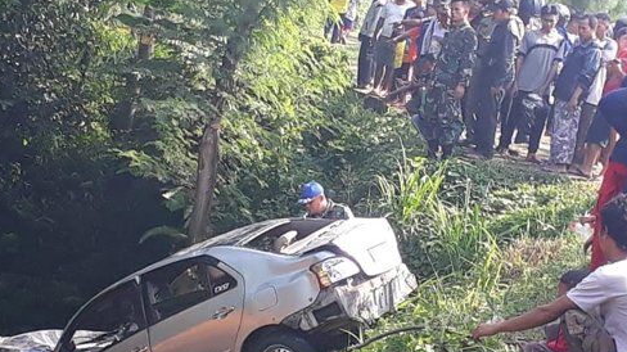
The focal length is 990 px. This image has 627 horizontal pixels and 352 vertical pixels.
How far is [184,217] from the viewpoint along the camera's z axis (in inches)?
480

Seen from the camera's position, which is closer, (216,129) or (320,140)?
(216,129)

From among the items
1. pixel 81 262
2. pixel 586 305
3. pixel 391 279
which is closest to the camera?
pixel 586 305

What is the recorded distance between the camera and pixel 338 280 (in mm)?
7882

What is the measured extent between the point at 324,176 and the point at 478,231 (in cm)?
376

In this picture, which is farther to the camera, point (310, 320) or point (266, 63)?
point (266, 63)

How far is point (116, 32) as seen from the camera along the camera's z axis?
45.2 ft

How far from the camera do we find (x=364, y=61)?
16.7 m

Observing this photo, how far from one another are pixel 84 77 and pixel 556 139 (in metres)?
6.34

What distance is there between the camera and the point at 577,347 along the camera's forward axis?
4.88 m

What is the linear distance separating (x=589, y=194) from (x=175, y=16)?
5.37 meters

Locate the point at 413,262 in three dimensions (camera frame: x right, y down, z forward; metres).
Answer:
(1.03, 0.90, 10.28)

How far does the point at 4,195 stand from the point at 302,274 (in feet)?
24.2

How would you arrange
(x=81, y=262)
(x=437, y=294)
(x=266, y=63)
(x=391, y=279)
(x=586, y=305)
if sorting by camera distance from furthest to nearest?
(x=81, y=262) → (x=266, y=63) → (x=391, y=279) → (x=437, y=294) → (x=586, y=305)

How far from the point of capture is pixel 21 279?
13455mm

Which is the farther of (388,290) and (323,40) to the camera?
(323,40)

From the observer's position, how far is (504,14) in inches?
445

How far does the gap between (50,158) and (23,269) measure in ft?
5.36

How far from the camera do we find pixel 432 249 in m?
10.2

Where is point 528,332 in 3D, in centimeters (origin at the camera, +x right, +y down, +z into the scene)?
(131, 95, 610)

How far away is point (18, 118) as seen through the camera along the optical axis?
13296 millimetres

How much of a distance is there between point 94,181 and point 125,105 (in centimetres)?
115

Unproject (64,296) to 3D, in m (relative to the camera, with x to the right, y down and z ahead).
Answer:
(-3.35, 1.62, 13.22)
